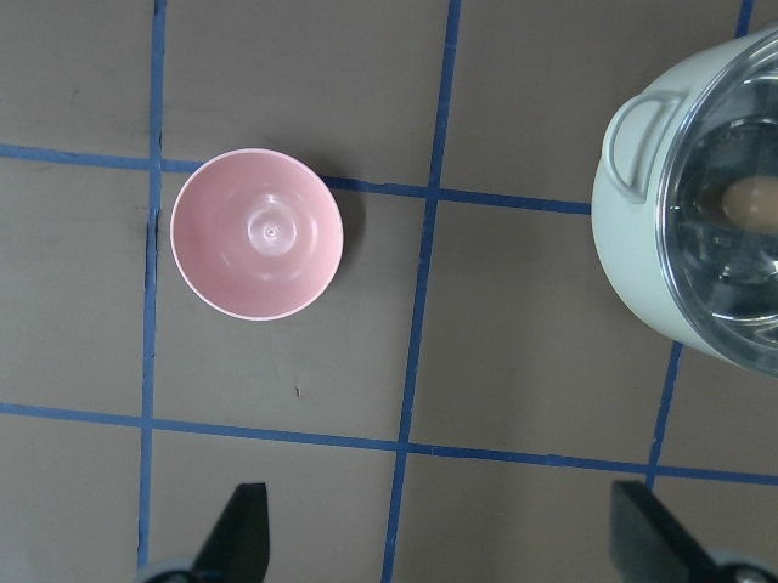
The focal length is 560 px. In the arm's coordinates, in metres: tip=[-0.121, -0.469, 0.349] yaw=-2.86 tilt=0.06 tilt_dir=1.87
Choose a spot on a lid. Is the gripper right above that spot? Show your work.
Lid: at (717, 224)
Spot straight below the gripper: (406, 292)
Offset right in the image ≈ 0.246 m
Offset up in the image ≈ 0.062 m
Image right, in the arm's axes = (cos(yaw), sin(yaw)) = (cos(-2.86), sin(-2.86)) = (-0.961, -0.278)
Image up, in the arm's axes = (-sin(yaw), cos(yaw)) = (0.278, -0.961)
Move = offset right × image right + offset up × image up = 0.246 × (-0.961, -0.278) + 0.062 × (0.278, -0.961) = (-0.219, -0.128) m
New position = tip + move = (-0.121, -0.469) + (-0.219, -0.128) = (-0.340, -0.597) m
Length of the move = √((-0.219)² + (-0.128)²) = 0.254 m
Lined up (within 0.02 m)? 0.254 ≥ 0.02, so no
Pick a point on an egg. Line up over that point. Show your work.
Egg: at (749, 201)
Spot straight below the gripper: (406, 292)
Offset right in the image ≈ 0.259 m
Offset up in the image ≈ 0.080 m
Image right, in the arm's axes = (cos(yaw), sin(yaw)) = (cos(-2.86), sin(-2.86)) = (-0.961, -0.278)
Image up, in the arm's axes = (-sin(yaw), cos(yaw)) = (0.278, -0.961)
Move = offset right × image right + offset up × image up = 0.259 × (-0.961, -0.278) + 0.080 × (0.278, -0.961) = (-0.227, -0.149) m
New position = tip + move = (-0.121, -0.469) + (-0.227, -0.149) = (-0.348, -0.618) m
Length of the move = √((-0.227)² + (-0.149)²) = 0.272 m
Lined up before moving (within 0.02 m)? 0.272 ≥ 0.02, so no
